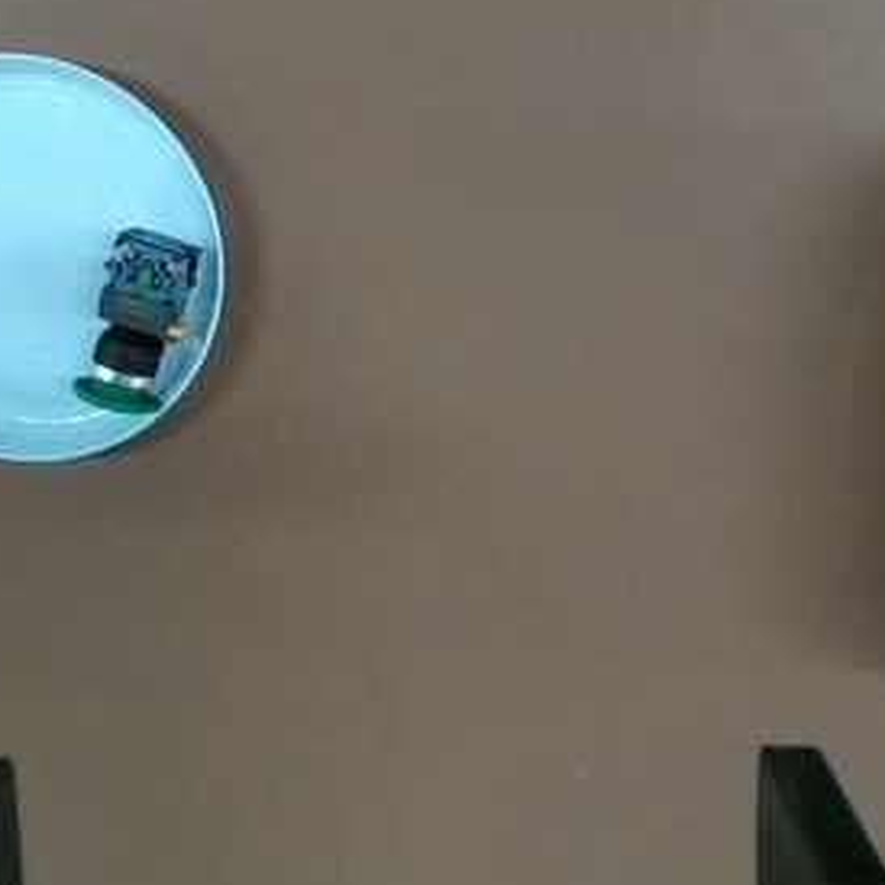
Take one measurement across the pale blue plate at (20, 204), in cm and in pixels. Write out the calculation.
Physical size ≈ 18.5 cm
Edges: (20, 56), (20, 460)
Size in the image = 460 - 56 = 404 px
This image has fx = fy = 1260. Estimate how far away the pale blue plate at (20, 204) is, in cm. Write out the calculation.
Depth = focal length * physical size / size in the image = 1260 * 18.5 / 404 = 57.7 cm
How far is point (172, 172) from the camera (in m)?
0.562
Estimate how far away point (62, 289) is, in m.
0.578
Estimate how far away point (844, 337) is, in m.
0.567
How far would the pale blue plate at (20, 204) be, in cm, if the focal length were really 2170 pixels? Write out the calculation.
Depth = focal length * physical size / size in the image = 2170 * 18.5 / 404 = 99.4 cm
